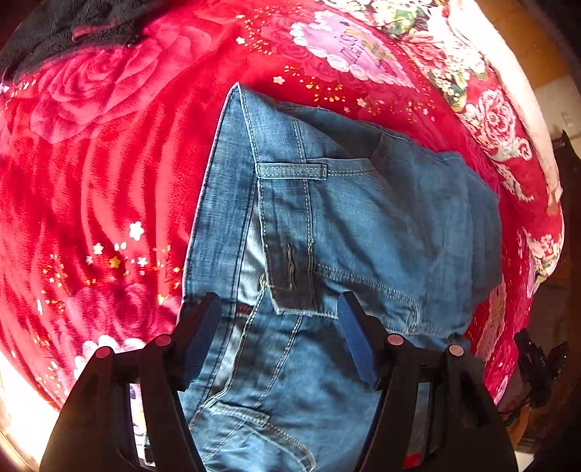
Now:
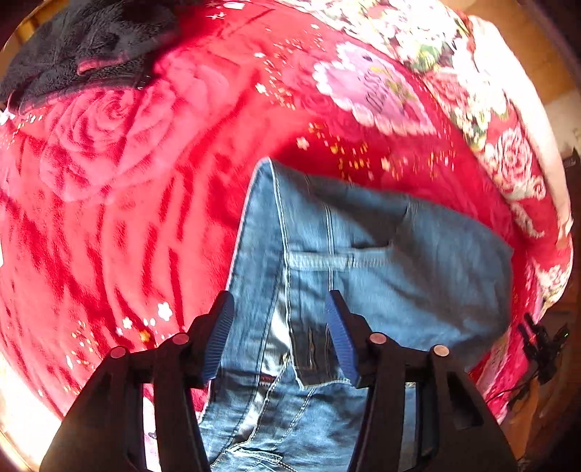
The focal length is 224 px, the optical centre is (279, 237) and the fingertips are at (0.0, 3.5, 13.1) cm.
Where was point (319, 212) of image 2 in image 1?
[287, 123]
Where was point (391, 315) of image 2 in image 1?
[375, 234]
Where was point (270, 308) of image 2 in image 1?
[245, 221]
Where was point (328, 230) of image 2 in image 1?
[298, 140]
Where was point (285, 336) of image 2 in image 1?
[260, 252]
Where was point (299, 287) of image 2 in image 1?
[273, 198]
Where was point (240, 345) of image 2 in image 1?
[213, 264]
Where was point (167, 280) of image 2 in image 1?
[141, 197]
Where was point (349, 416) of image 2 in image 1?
[344, 361]
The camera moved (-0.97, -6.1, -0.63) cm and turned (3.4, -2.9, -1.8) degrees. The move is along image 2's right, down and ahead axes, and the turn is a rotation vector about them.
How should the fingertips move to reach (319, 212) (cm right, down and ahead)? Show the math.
Same point in image 1: (287, 123)
Lens distortion: too large to triangulate
Depth ≈ 17.5 cm
Right of the camera = (x − centre x) × depth ÷ focal length = (319 − 279) × 17.5 ÷ 224 = 3.1 cm
Down from the camera = (y − centre y) × depth ÷ focal length = (212 − 237) × 17.5 ÷ 224 = -2.0 cm
From the fingertips = (right, down, depth) − fingertips = (3.1, -2.0, 17.5) − (0.0, 3.5, 13.1) = (3.1, -5.5, 4.4) cm
Would the fingertips close on that exact spot? no
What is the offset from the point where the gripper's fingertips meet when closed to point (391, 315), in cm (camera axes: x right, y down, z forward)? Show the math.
Same point in image 1: (375, 234)
Lens distortion: too large to triangulate
Depth ≈ 18.0 cm
Right of the camera ≈ 10.4 cm
Down from the camera ≈ 7.2 cm
From the fingertips = (right, down, depth) − fingertips = (10.4, 7.2, 18.0) − (0.0, 3.5, 13.1) = (10.4, 3.7, 4.9) cm
Would the fingertips close on that exact spot? no
